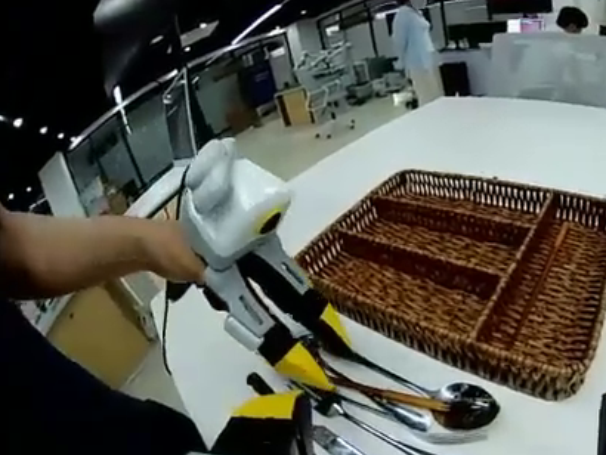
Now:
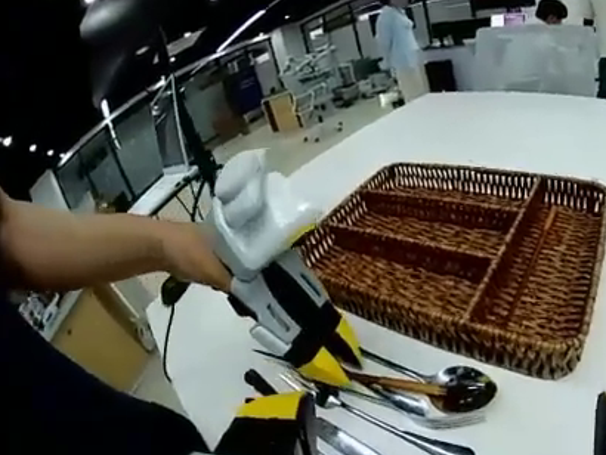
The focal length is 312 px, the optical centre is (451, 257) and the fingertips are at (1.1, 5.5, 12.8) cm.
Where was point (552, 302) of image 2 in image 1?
[559, 321]
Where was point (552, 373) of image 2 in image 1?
[555, 394]
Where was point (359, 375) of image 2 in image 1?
[363, 387]
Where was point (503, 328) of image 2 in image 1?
[509, 348]
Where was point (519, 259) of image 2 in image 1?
[528, 275]
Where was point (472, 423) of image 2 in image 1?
[473, 440]
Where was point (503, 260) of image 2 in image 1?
[512, 277]
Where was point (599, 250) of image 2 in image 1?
out of view
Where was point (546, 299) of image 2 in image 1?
[553, 318]
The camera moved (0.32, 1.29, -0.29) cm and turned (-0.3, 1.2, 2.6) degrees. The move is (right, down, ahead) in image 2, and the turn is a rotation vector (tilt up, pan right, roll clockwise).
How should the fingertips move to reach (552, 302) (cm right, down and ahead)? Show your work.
In image 1: (559, 321)
Lens distortion: too large to triangulate
Estimated depth ≈ 29.9 cm
Right of the camera ≈ 10.0 cm
Down from the camera ≈ 4.5 cm
From the fingertips = (right, down, depth) − fingertips = (10.0, 4.5, 29.9) − (1.1, 5.5, 12.8) = (8.9, -1.0, 17.1) cm
If I closed now, would that point be between the fingertips? no
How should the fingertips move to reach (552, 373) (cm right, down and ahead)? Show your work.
In image 1: (555, 394)
Lens distortion: too large to triangulate
Estimated depth ≈ 23.8 cm
Right of the camera ≈ 8.4 cm
Down from the camera ≈ 9.7 cm
From the fingertips = (right, down, depth) − fingertips = (8.4, 9.7, 23.8) − (1.1, 5.5, 12.8) = (7.3, 4.2, 11.0) cm
If I closed now, would that point be between the fingertips? no
